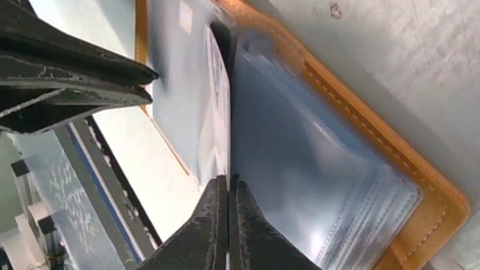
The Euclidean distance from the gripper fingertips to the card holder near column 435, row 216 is 6 cm.
